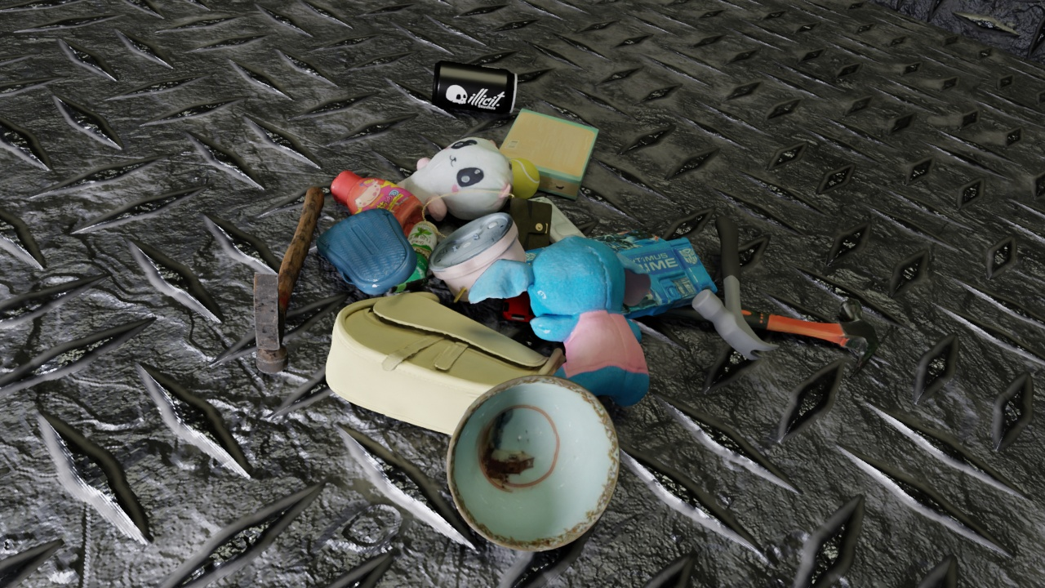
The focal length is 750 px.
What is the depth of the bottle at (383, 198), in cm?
104.1
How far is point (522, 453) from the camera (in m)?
0.663
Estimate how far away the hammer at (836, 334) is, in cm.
99.2
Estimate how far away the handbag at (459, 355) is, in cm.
81.4
